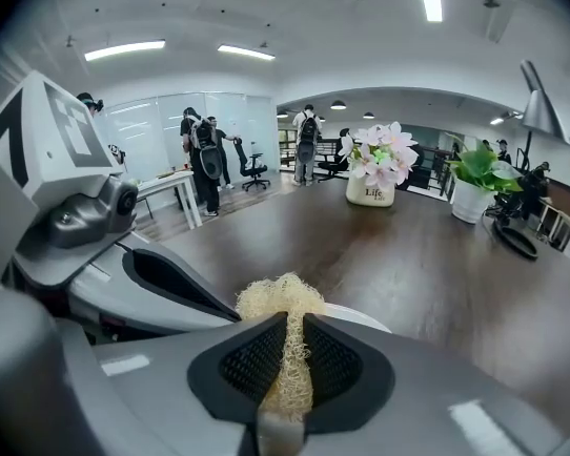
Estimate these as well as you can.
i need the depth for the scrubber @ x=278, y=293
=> 122 millimetres
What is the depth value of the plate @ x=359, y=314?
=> 120 millimetres
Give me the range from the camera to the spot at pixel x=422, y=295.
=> 129 millimetres
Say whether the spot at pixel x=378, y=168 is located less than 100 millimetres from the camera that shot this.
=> no
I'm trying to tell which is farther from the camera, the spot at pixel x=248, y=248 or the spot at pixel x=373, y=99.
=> the spot at pixel x=373, y=99
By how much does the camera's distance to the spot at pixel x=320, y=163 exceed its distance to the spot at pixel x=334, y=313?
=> 3031 millimetres
